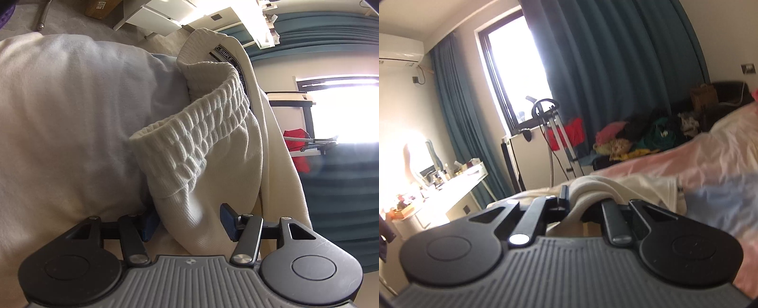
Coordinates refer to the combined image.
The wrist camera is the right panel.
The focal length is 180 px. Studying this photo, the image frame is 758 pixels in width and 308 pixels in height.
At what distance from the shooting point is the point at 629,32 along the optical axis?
1435 millimetres

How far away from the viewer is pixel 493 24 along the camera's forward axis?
1640mm

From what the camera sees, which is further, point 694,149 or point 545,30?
point 545,30

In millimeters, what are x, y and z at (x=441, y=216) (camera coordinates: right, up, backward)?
(-1086, -566, -1095)

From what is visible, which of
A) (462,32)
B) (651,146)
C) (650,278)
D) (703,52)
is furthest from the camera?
(462,32)

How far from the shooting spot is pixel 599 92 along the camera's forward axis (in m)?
1.67

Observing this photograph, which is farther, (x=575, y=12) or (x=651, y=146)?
(x=575, y=12)

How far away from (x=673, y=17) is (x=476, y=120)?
258.2 cm

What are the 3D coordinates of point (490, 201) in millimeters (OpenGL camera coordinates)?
(-1059, -693, -2045)

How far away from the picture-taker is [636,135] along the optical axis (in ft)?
4.31

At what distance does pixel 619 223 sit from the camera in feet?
0.22

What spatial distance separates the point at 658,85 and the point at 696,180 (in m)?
1.41

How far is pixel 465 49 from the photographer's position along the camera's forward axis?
164.0cm

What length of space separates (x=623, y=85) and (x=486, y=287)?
179.7cm

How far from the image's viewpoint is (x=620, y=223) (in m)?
0.07

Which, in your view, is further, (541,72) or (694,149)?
(541,72)

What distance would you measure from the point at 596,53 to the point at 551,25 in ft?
1.80

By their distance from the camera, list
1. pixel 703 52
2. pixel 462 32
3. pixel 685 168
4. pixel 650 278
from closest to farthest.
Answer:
1. pixel 650 278
2. pixel 685 168
3. pixel 703 52
4. pixel 462 32

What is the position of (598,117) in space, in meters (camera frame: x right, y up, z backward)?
(0.263, 0.307, -1.724)

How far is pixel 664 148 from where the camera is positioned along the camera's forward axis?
44.70 inches

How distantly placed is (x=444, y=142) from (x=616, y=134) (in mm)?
1982

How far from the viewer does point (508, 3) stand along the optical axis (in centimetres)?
146.6

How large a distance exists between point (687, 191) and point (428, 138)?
2.27 metres
